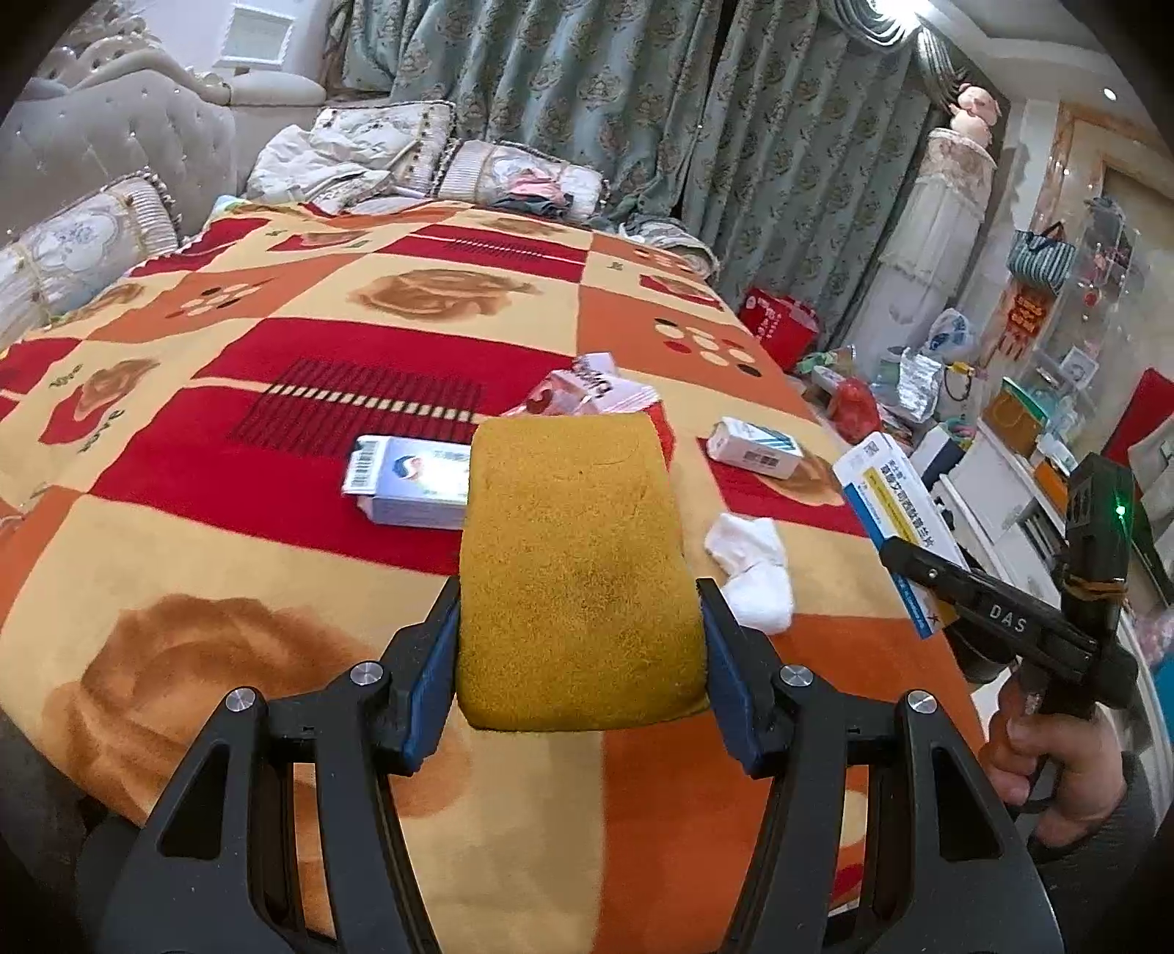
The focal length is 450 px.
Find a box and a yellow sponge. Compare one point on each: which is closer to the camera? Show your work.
Box: pixel (405, 481), depth ≈ 21.6 cm
Yellow sponge: pixel (580, 617), depth ≈ 10.4 cm
Depths: 10.4 < 21.6
Closer: yellow sponge
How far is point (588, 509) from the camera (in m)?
0.120
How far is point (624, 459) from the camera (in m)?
0.131
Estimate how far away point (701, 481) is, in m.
0.321
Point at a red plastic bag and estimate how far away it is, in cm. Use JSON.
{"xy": [853, 412], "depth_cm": 176.2}
